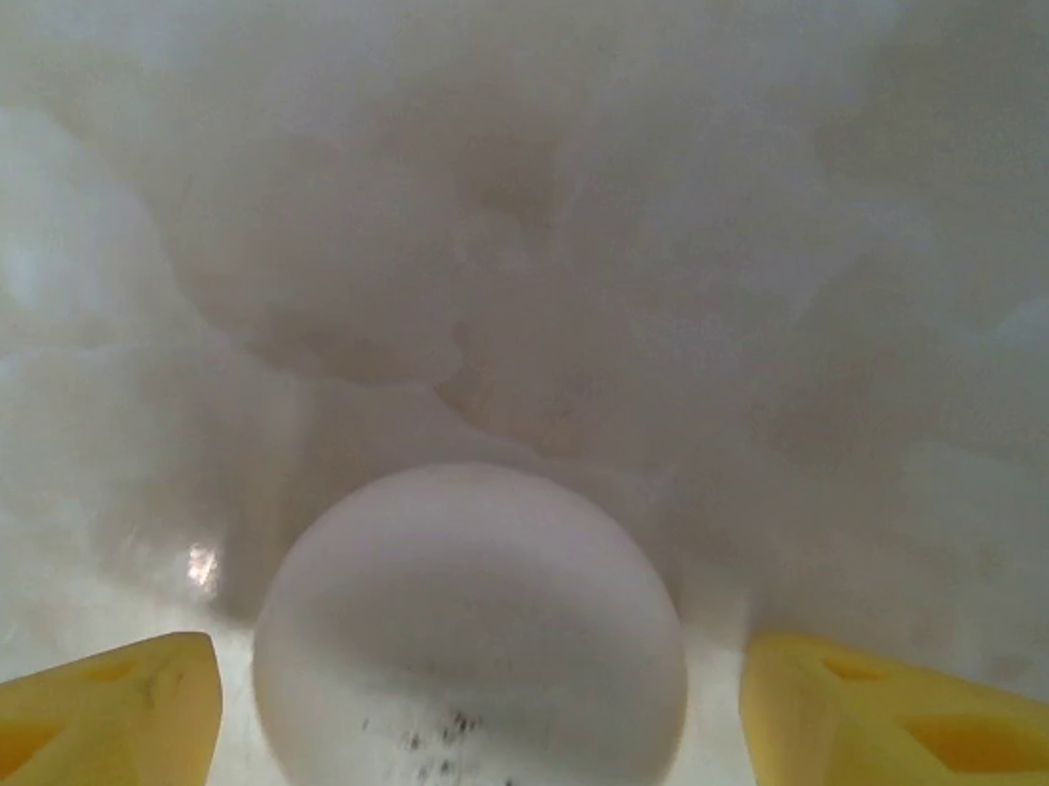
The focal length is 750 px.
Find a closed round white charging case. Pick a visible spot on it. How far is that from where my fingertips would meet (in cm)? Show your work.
Where the fingertips would meet: pixel (481, 669), depth ~ 9.3 cm
Closed round white charging case: pixel (469, 655), depth ~ 7.7 cm
Forward = object depth - fingertip depth = 7.7 - 9.3 = -1.6 cm
Right of the fingertips ~ -0.1 cm
Down from the fingertips ~ -0.7 cm
Distance = sqrt(forward**2 + right**2 + down**2) = sqrt((-1.6)**2 + (-0.1)**2 + (-0.7)**2) = 1.7 cm
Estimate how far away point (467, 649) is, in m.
0.08
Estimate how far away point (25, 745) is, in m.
0.07
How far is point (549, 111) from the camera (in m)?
0.08
